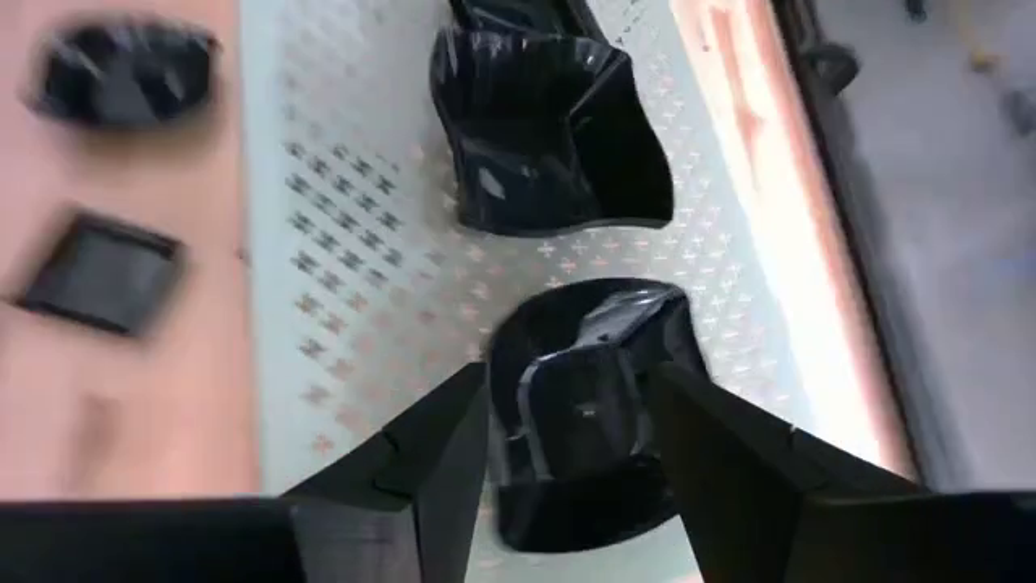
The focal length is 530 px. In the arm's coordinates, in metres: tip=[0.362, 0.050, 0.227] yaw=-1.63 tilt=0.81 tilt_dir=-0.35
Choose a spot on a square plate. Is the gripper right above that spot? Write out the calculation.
Square plate: pixel (106, 277)
Spot straight below the gripper: (432, 470)
Gap right in the image ≈ -0.190 m
Gap up in the image ≈ 0.096 m
Image right, in the arm's axes = (cos(yaw), sin(yaw)) = (cos(-1.63), sin(-1.63)) = (-0.059, -0.998)
Image up, in the arm's axes = (-sin(yaw), cos(yaw)) = (0.998, -0.059)
Move = gap right * image right + gap up * image up = -0.190 * (-0.059, -0.998) + 0.096 * (0.998, -0.059) = (0.107, 0.184) m
Goal = tip + move = (0.362, 0.050) + (0.107, 0.184) = (0.469, 0.234) m
Length of the move = sqrt(0.107^2 + 0.184^2) = 0.213 m
Lined up (within 0.02 m)? 0.213 >= 0.02, so no
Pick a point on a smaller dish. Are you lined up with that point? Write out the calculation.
Smaller dish: pixel (123, 75)
Spot straight below the gripper: (432, 470)
Gap right in the image ≈ -0.204 m
Gap up in the image ≈ 0.215 m
Image right, in the arm's axes = (cos(yaw), sin(yaw)) = (cos(-1.63), sin(-1.63)) = (-0.059, -0.998)
Image up, in the arm's axes = (-sin(yaw), cos(yaw)) = (0.998, -0.059)
Move = gap right * image right + gap up * image up = -0.204 * (-0.059, -0.998) + 0.215 * (0.998, -0.059) = (0.227, 0.191) m
Goal = tip + move = (0.362, 0.050) + (0.227, 0.191) = (0.589, 0.241) m
Length of the move = sqrt(0.227^2 + 0.191^2) = 0.297 m
Lined up (within 0.02 m)? 0.297 >= 0.02, so no
